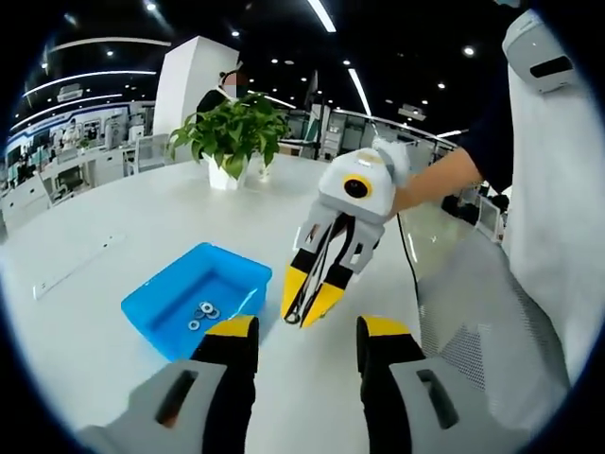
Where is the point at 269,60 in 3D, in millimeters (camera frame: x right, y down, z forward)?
(-772, -3540, 3072)

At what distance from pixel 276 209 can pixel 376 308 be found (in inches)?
15.19

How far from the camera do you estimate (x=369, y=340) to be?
0.078 meters

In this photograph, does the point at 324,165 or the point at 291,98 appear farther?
the point at 291,98

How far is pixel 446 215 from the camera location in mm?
4190

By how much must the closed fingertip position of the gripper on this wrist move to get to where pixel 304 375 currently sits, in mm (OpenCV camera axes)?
(-5, 101, 56)

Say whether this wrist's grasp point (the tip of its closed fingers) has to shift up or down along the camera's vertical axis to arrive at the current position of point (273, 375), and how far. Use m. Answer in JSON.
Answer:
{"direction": "down", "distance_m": 0.098}

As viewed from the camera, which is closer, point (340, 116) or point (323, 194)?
point (323, 194)

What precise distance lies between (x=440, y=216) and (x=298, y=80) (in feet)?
15.602

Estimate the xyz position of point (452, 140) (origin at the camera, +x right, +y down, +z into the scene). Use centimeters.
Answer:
(429.9, -256.0, 430.3)

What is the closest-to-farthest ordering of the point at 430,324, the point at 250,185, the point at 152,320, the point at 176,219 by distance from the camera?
the point at 152,320 < the point at 430,324 < the point at 176,219 < the point at 250,185

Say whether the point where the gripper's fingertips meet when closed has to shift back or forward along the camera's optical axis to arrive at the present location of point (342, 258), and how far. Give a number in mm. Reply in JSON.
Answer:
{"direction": "forward", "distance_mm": 72}

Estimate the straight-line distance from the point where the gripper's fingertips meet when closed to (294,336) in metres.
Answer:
0.129

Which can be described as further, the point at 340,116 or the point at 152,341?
the point at 340,116

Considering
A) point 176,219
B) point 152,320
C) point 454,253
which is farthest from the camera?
point 176,219

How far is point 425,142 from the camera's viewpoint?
15.182ft

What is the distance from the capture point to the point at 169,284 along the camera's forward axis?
8.21 inches

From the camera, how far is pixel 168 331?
0.567ft

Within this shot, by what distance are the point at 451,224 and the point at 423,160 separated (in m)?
2.251

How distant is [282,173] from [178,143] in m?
0.593

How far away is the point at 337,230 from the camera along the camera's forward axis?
8.99 inches

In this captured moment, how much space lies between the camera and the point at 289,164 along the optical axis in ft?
4.294

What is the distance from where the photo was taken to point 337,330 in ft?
0.773

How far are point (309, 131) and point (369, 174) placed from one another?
190.7cm

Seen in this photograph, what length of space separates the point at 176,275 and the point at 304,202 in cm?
48.0

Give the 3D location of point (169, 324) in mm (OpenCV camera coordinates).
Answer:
(-168, 120, 181)

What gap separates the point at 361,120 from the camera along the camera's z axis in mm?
4804
